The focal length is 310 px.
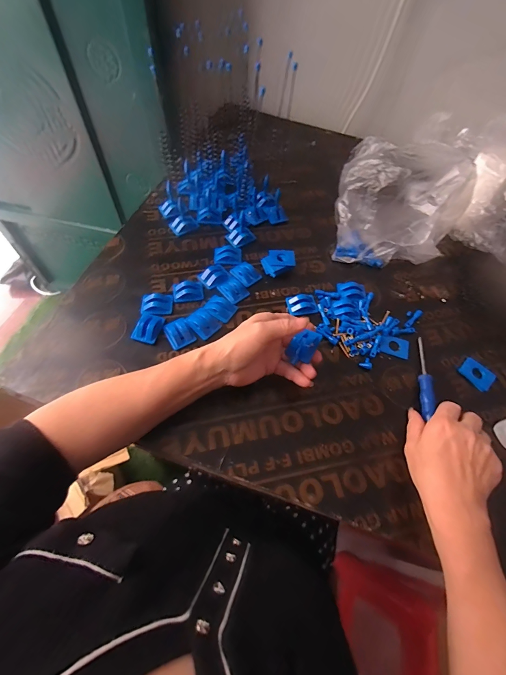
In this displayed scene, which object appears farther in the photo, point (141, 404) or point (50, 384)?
point (50, 384)

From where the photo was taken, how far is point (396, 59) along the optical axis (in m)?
0.634

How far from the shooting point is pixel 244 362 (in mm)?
351

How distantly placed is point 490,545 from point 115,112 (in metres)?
0.998

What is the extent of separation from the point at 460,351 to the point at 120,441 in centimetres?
48.3

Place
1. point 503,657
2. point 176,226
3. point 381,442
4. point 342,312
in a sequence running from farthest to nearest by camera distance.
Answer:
1. point 176,226
2. point 342,312
3. point 381,442
4. point 503,657

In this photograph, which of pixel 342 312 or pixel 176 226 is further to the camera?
pixel 176 226

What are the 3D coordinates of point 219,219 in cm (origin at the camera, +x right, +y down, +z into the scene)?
(-6.2, -21.4, 56.4)

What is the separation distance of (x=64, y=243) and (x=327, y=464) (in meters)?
1.238

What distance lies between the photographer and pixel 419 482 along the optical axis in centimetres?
33.0

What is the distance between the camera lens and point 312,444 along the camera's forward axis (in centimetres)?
38.4

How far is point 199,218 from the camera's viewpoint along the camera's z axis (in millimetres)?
561

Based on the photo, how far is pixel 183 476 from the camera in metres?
0.582

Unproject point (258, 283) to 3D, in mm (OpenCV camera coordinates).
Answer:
(9, -87, 500)

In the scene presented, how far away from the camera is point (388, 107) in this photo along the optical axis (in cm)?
69.9

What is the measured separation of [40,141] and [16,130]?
6.5 centimetres

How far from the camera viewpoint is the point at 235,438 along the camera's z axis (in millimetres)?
381

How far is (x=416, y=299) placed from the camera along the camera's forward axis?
0.506 metres

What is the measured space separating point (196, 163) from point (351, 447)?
536 mm

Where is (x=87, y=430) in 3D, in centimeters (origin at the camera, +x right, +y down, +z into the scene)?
(-17.2, 9.7, 32.3)

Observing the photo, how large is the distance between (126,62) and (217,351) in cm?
68.3

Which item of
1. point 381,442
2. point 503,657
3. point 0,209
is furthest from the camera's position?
point 0,209
